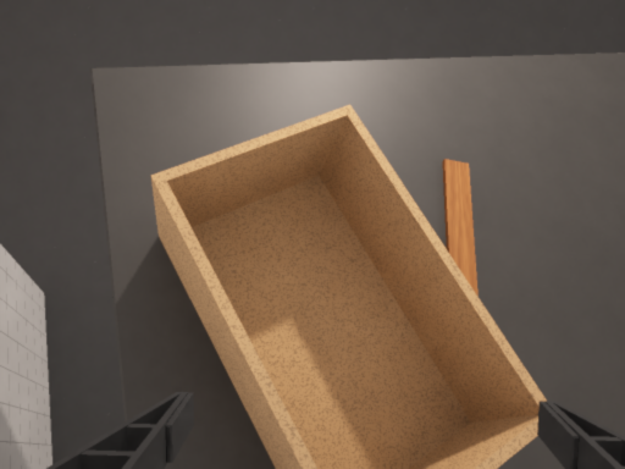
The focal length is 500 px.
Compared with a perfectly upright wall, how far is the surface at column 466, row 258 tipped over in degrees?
90 deg
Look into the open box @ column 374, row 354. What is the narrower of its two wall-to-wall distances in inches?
5.8 inches
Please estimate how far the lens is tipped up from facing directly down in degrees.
27 deg
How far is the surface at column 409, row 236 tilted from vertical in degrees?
0 deg
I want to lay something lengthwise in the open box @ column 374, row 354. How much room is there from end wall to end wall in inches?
9.9 inches
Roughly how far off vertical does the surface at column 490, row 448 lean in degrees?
1 deg
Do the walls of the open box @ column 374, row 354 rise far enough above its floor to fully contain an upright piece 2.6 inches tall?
yes
